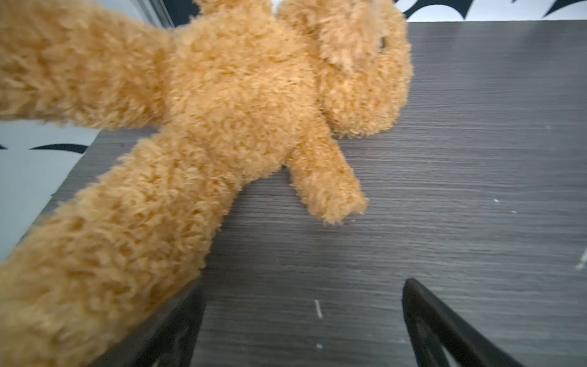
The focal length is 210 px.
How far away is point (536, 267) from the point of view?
142mm

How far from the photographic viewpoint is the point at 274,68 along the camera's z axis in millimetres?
142

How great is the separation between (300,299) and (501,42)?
1.380 ft

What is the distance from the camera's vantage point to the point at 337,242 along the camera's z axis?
0.157 meters

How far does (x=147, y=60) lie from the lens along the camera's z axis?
0.116m

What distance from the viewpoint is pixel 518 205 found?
0.545 ft

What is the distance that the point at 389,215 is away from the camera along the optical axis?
16.6 cm

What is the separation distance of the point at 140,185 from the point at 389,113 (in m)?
0.190

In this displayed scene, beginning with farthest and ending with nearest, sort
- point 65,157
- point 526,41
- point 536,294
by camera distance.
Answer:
point 526,41 > point 65,157 > point 536,294

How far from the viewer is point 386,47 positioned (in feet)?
0.509

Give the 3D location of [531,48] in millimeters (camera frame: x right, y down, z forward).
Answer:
(321, -165, 284)

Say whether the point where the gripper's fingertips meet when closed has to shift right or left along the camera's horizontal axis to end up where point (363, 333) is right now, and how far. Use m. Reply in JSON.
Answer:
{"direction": "right", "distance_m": 0.039}

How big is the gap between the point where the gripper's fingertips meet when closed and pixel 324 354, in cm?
6.0

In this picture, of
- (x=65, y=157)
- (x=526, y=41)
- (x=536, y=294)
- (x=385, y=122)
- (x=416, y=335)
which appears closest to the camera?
(x=416, y=335)

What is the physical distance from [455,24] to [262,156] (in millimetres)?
396

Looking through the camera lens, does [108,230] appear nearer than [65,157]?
Yes

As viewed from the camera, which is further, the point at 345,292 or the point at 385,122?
the point at 385,122

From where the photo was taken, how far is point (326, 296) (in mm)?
139

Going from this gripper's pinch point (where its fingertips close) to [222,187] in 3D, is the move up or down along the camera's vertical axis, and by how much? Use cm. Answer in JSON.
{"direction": "up", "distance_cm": 4.4}

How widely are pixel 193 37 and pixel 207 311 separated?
16.6 centimetres

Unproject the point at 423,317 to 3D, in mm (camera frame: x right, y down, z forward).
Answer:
(46, 50, 78)

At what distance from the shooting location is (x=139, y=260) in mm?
84

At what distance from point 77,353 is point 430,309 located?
12.1 cm

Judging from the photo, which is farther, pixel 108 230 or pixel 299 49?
pixel 299 49

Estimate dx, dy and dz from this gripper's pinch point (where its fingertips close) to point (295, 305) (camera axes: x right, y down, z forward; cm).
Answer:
(-0.3, 3.0, 4.3)

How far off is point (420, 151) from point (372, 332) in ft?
0.491

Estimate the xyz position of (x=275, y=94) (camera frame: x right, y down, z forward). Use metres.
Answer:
(-0.018, -0.052, 0.141)
